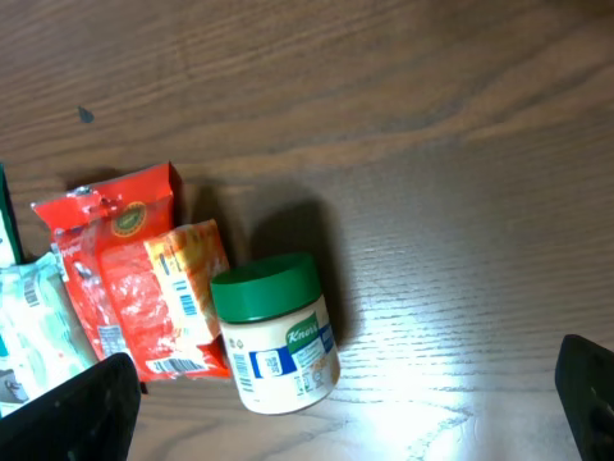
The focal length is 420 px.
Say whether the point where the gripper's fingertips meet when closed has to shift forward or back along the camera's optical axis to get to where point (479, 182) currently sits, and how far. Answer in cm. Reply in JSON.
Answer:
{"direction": "forward", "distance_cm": 14.5}

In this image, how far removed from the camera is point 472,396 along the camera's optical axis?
0.881 feet

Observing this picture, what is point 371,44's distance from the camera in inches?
9.65

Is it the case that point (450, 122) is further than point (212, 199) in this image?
No

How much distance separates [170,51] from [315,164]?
0.421 feet

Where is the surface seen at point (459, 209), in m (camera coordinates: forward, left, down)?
(0.247, -0.093, -0.013)

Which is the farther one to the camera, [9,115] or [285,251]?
[9,115]

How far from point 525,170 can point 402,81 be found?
89 mm

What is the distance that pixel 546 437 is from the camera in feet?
0.845

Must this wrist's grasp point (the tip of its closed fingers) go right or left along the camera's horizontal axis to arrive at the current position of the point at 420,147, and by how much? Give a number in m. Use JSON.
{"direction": "right", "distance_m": 0.062}

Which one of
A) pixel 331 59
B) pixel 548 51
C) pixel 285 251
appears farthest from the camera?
pixel 285 251

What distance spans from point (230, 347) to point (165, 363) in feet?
0.289

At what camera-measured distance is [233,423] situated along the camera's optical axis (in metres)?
0.341

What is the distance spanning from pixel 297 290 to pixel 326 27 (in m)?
0.159

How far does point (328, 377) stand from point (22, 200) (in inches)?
11.84

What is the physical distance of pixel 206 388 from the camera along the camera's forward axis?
343 mm

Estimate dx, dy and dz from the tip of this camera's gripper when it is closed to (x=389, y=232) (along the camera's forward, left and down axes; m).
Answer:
(0.170, -0.047, -0.033)

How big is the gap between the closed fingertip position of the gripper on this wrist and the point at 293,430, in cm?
25.9

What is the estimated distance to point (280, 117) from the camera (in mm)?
274

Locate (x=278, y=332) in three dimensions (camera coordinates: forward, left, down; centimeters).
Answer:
(23.4, 1.6, 5.7)

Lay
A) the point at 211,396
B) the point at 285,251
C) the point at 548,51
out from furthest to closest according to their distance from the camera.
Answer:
the point at 211,396, the point at 285,251, the point at 548,51

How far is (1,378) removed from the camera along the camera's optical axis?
403 mm

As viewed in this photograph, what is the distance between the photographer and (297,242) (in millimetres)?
289

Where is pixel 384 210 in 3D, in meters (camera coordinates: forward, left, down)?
(0.263, -0.050, -0.013)

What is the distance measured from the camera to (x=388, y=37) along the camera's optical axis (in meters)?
0.241

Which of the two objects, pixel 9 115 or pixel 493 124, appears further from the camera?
pixel 9 115

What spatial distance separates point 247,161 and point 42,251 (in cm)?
21.3
